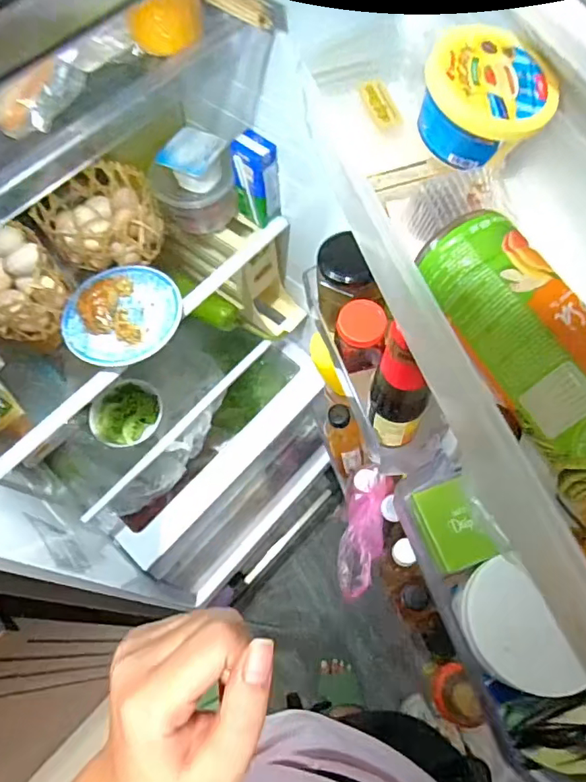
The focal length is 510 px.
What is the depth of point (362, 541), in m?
0.628
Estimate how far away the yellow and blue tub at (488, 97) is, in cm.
30.1
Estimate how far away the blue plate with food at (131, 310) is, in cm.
64.3
